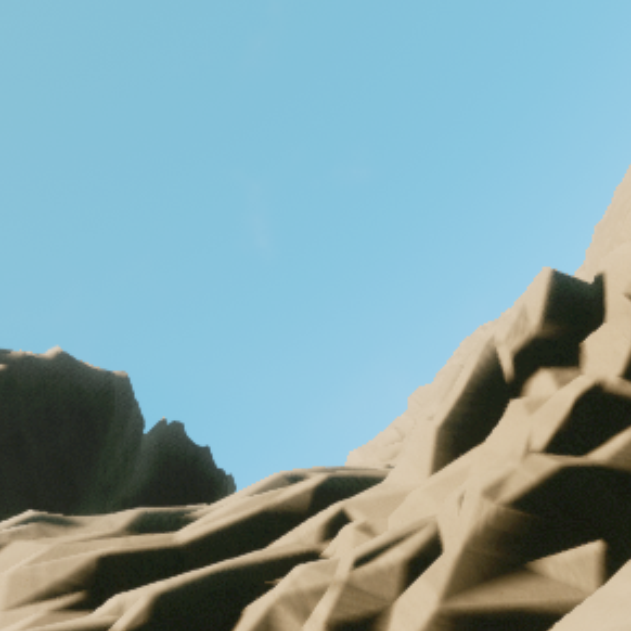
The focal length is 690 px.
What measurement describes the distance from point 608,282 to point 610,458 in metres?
3.59

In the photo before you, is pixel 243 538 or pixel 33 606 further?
pixel 243 538

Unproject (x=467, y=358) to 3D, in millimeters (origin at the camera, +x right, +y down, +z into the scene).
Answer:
(3146, 821, 13977)

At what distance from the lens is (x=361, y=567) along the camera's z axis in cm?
1054

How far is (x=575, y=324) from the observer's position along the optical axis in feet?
41.1

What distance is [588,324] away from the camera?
12.5m

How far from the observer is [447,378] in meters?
13.8

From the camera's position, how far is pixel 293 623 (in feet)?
34.5

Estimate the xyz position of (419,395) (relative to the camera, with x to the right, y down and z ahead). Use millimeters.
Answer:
(4652, 3250, 30050)

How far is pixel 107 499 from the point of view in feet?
174

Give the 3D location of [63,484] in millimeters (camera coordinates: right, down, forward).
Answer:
(-13563, 9018, 44280)

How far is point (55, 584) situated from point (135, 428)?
1715 inches

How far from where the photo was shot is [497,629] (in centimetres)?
917

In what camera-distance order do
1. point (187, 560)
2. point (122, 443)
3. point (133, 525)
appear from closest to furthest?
point (187, 560) < point (133, 525) < point (122, 443)

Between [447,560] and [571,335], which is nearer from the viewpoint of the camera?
[447,560]

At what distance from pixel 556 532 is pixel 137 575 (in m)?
7.51

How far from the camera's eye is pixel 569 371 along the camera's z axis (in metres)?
12.1

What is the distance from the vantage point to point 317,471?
52.4 feet

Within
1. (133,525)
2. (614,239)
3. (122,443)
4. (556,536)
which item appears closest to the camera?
(556,536)

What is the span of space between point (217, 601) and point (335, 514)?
2.49 metres

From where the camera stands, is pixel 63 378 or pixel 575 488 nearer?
pixel 575 488

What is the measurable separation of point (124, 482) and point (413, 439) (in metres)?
45.8

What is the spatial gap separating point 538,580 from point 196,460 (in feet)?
158
